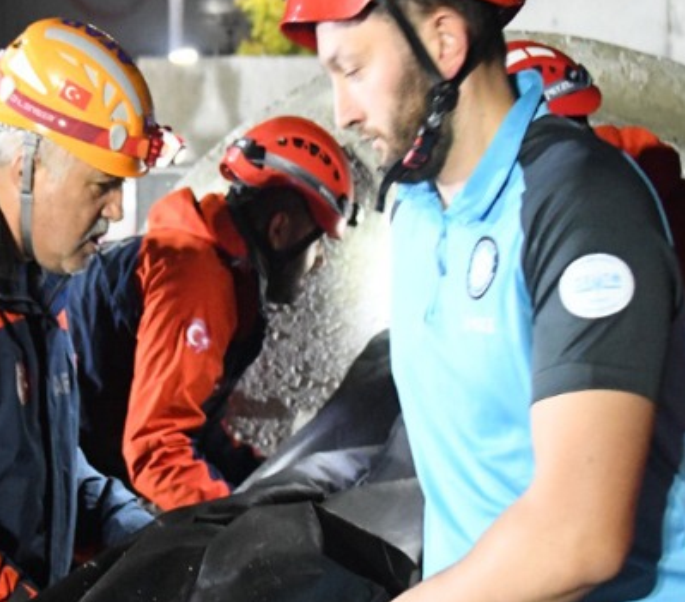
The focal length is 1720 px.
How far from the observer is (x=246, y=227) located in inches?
159

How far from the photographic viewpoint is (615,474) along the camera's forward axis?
5.70 feet

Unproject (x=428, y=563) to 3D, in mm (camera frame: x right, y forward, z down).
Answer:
(105, 2105, 322)

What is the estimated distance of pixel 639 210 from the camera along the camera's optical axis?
1859 mm

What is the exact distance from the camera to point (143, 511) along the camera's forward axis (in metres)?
3.06

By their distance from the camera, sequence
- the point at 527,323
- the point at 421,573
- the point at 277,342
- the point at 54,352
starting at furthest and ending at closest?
the point at 277,342 → the point at 54,352 → the point at 421,573 → the point at 527,323

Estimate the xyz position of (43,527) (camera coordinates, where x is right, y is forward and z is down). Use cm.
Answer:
(-48, 277, 36)

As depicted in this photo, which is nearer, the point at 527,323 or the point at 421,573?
the point at 527,323

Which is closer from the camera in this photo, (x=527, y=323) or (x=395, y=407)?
(x=527, y=323)

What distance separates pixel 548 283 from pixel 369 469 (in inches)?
50.1

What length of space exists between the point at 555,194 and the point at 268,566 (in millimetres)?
711

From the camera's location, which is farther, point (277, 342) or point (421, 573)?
point (277, 342)

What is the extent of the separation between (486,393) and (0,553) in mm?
1024

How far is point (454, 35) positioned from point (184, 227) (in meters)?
2.07

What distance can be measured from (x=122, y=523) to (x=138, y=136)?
0.70m

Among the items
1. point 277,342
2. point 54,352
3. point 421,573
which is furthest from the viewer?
point 277,342

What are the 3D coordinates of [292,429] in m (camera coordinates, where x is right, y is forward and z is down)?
(-0.12, 4.27, 0.32)

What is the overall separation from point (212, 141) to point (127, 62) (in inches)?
149

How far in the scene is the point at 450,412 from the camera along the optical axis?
6.47 ft

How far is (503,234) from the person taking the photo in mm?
1902

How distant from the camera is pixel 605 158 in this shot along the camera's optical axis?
1910 mm

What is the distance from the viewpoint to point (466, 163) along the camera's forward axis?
78.4 inches

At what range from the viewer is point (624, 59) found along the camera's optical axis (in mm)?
4345
